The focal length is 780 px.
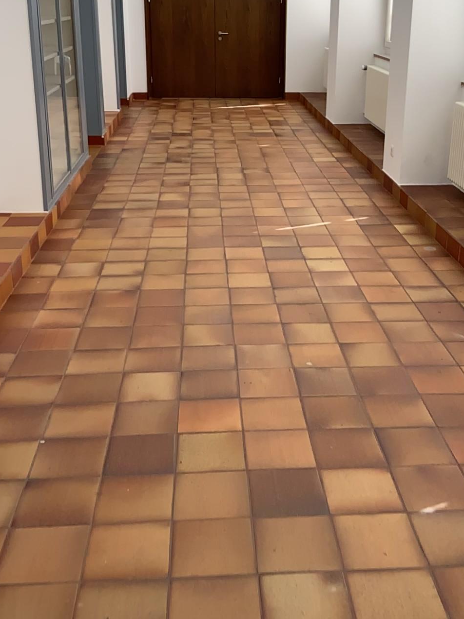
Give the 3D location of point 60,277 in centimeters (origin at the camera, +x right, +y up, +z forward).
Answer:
(-97, 18, 445)

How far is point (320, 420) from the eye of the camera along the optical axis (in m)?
3.06

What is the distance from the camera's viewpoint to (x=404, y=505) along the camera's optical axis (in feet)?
8.46

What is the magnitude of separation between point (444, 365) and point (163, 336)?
1311 mm

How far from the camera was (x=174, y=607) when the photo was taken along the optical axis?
2.18 metres

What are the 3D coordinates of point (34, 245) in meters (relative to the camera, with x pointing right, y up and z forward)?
(-1.23, 0.40, 4.90)

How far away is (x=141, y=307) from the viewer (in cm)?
409

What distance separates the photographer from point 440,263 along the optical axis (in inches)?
185

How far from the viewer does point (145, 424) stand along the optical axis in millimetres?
3041

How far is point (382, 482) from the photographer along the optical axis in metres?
2.68

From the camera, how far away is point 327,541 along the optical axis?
7.93ft

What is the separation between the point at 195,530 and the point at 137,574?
246 mm

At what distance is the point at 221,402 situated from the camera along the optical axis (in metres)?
3.19

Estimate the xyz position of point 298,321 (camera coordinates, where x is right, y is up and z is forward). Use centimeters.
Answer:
(33, -6, 393)
